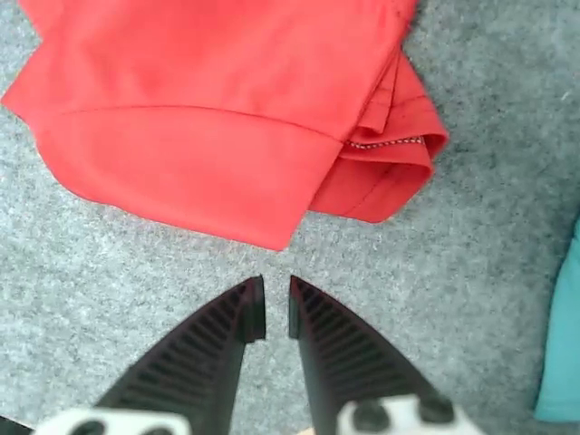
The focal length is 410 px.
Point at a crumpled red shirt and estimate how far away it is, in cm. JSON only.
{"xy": [227, 119], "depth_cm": 17.3}
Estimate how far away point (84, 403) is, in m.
0.23
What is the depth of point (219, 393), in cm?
8.8
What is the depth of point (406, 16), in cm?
15.8
